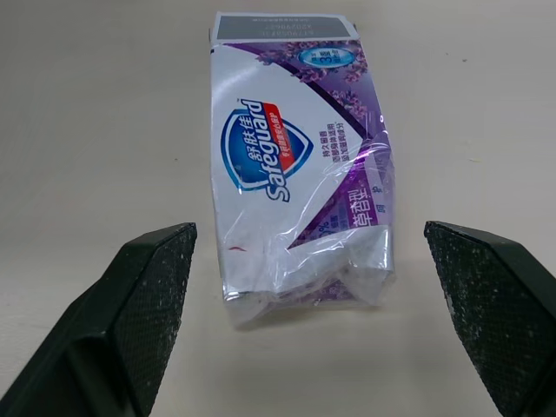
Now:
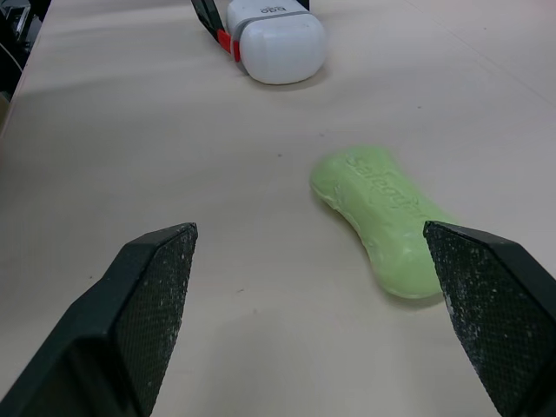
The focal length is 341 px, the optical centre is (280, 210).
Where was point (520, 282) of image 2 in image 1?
on the gripper
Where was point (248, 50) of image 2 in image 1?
out of view
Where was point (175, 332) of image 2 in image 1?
on the gripper
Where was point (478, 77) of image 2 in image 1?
out of view
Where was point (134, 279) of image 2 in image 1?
on the gripper
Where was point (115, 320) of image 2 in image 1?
on the gripper
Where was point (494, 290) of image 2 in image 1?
on the gripper
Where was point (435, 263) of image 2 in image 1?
on the gripper
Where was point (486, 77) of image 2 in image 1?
out of view
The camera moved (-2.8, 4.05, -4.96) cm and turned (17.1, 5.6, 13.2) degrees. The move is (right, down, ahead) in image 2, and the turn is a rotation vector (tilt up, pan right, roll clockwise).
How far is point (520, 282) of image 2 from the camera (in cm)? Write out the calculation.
Same point in image 1: it moves with the camera, so can't triangulate
Estimated depth ≈ 6.4 cm
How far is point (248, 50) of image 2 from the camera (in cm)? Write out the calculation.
Same point in image 1: out of view, so can't triangulate
Estimated depth ≈ 25.5 cm
